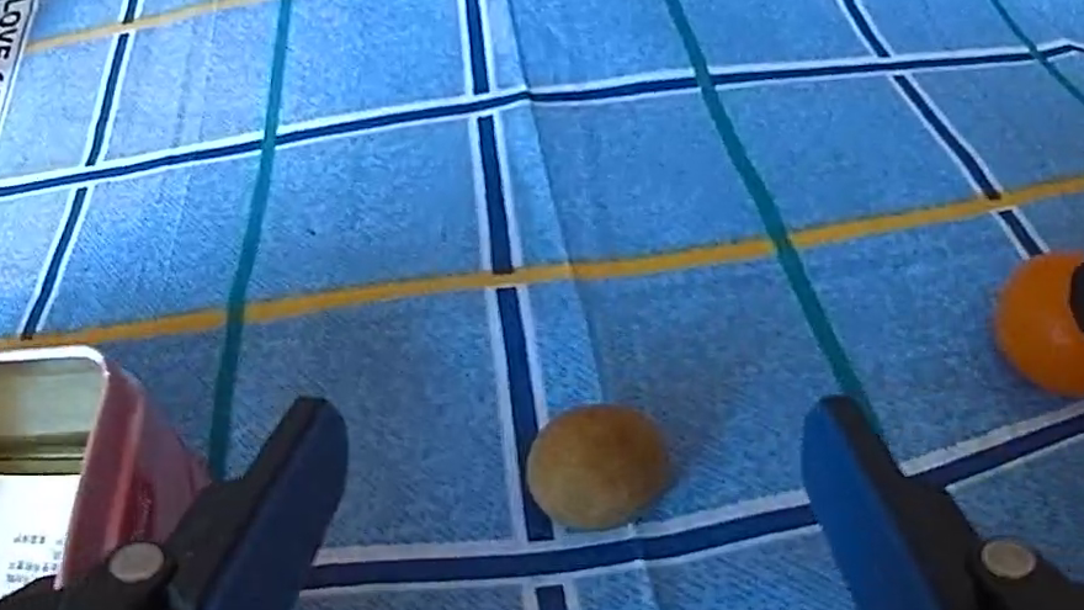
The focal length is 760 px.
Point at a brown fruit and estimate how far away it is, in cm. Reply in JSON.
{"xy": [598, 461], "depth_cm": 13.9}
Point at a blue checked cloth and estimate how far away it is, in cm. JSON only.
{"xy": [715, 139], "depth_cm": 24.1}
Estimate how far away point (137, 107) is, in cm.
26.2
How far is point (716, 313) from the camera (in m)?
0.190
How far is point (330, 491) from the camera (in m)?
0.102
